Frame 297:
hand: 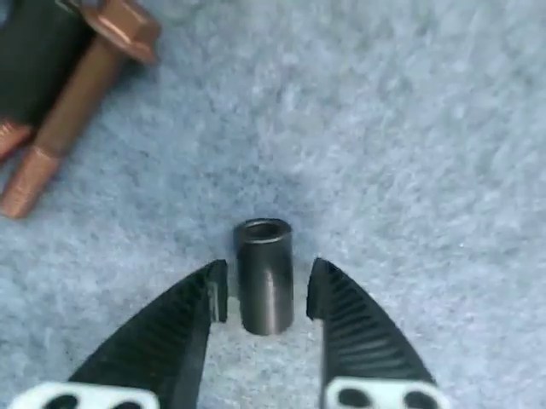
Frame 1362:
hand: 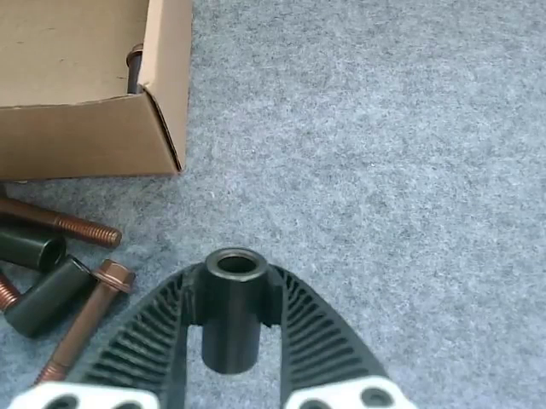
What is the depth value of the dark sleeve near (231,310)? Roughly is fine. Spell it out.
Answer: Eleven centimetres
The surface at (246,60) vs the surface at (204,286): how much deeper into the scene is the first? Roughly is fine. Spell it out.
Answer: Thirteen centimetres
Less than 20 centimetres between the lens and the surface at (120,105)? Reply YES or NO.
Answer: YES
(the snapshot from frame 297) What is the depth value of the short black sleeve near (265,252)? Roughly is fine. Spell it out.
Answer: Eleven centimetres
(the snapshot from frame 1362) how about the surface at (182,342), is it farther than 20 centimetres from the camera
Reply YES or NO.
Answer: NO
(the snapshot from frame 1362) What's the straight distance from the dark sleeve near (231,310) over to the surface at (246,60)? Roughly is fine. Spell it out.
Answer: Eighteen centimetres
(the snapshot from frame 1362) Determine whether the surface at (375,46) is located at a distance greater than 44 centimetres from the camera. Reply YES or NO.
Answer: NO
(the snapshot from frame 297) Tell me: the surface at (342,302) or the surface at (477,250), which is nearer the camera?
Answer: The surface at (342,302)
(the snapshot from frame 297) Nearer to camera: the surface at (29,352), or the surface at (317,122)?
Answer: The surface at (317,122)
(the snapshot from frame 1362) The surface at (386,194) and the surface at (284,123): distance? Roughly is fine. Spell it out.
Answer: Seven centimetres
